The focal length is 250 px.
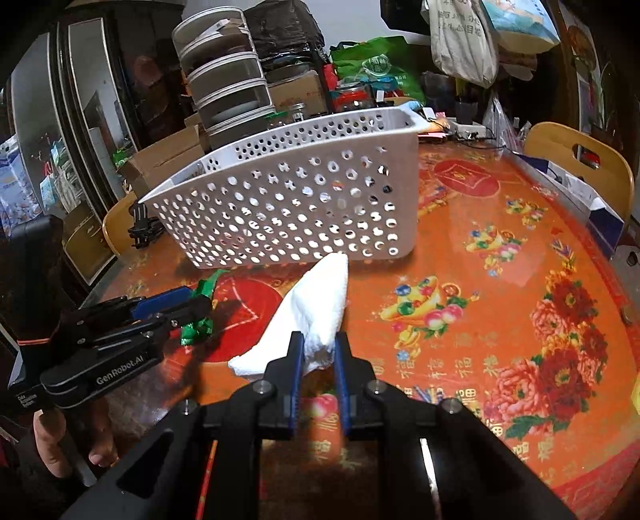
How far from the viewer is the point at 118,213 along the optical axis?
22.41 inches

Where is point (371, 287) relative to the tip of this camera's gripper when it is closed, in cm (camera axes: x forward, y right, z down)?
(8.4, 4.7, -2.5)

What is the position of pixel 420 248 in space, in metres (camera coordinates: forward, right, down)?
(0.234, 0.105, -0.027)

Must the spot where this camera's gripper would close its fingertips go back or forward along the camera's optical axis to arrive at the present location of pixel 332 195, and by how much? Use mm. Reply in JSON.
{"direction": "forward", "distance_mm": 47}

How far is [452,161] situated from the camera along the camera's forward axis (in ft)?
1.285

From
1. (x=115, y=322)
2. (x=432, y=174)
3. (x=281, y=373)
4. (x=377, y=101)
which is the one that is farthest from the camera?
(x=377, y=101)

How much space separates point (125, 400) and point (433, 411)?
0.277 metres

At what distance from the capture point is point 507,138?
1.803 ft

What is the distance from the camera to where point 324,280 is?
144 mm

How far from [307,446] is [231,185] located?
0.649ft

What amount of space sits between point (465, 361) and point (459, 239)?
0.141 metres

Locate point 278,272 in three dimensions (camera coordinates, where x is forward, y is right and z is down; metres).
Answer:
(0.263, -0.042, -0.003)

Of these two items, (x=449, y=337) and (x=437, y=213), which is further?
(x=437, y=213)

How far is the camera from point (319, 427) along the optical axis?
13.5 centimetres

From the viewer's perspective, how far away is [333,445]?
0.408ft

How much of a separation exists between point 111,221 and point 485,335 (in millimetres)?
864

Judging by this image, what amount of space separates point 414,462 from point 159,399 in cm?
22.4

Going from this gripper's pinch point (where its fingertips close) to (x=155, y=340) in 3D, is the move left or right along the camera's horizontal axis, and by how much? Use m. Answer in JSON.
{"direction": "left", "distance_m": 0.099}

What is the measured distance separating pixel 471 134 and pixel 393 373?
2.122ft

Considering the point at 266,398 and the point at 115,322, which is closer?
the point at 266,398

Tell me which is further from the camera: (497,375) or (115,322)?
(115,322)

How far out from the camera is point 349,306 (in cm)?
20.4

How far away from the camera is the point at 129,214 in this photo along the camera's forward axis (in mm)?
614

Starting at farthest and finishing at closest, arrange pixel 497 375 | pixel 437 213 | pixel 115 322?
pixel 437 213, pixel 115 322, pixel 497 375

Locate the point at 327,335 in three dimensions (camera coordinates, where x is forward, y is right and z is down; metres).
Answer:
(0.110, 0.005, 0.028)

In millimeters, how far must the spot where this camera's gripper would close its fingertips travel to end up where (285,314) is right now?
28

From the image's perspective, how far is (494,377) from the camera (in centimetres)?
12.2
